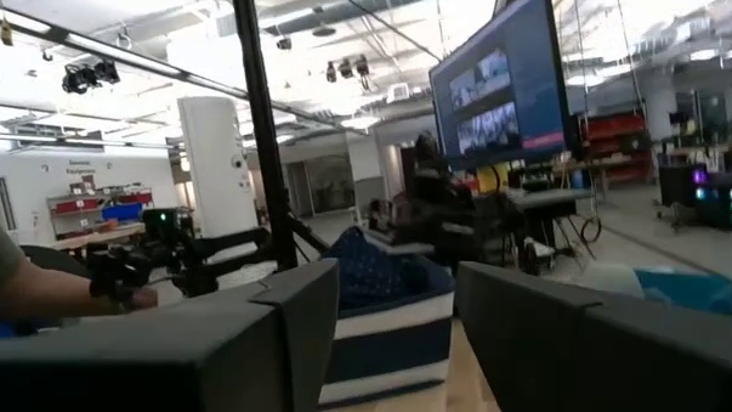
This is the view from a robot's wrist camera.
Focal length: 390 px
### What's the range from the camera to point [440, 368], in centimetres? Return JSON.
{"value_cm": 51.8}

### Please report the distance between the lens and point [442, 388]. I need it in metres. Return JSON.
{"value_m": 0.513}

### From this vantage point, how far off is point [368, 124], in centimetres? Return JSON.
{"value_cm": 460.5}

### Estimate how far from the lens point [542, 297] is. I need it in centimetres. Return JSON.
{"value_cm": 7.0}

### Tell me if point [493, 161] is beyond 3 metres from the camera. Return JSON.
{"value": false}

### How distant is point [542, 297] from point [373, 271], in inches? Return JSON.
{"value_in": 19.3}

